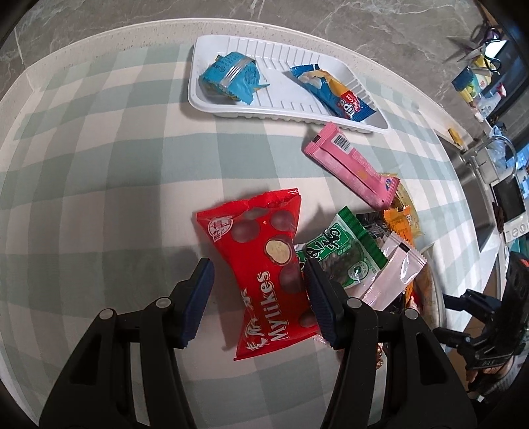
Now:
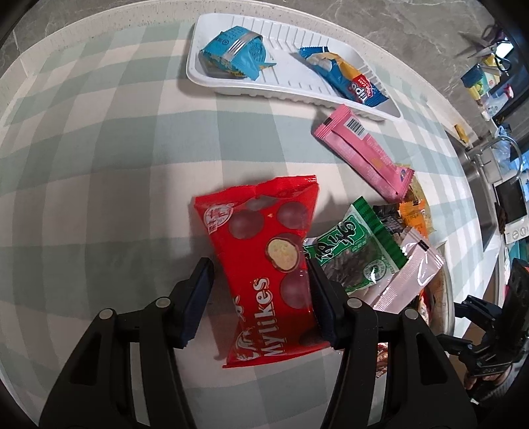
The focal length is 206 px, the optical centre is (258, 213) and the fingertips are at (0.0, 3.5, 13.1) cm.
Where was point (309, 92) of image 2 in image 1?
[299, 113]
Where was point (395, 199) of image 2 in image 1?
[381, 206]
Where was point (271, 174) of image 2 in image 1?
[266, 189]
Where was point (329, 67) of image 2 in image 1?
[319, 85]
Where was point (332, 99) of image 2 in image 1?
[320, 118]
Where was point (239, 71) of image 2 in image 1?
[235, 96]
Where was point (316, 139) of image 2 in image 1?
[306, 155]
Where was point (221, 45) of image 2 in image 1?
[219, 72]
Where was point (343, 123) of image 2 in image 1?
[330, 140]
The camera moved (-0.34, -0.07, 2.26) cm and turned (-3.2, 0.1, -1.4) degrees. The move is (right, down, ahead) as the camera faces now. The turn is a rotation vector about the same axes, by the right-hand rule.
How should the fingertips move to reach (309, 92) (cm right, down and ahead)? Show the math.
In image 1: (299, 113)
Lens distortion: too large to triangulate
Depth by eye ~ 16.4 cm
Right of the camera ~ 4.7 cm
Down from the camera ~ -11.3 cm
Offset = (right, down, depth) - fingertips = (4.7, -11.3, 16.4) - (0.0, 3.5, 13.1) = (4.7, -14.8, 3.3) cm
Would the fingertips close on that exact spot? no
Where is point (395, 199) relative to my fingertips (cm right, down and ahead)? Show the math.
In image 1: (381, 206)
Lens distortion: too large to triangulate
Depth by eye ~ 18.3 cm
Right of the camera ~ 14.4 cm
Down from the camera ~ -1.5 cm
Offset = (right, down, depth) - fingertips = (14.4, -1.5, 18.3) - (0.0, 3.5, 13.1) = (14.4, -5.0, 5.2) cm
Would the fingertips close on that exact spot? no
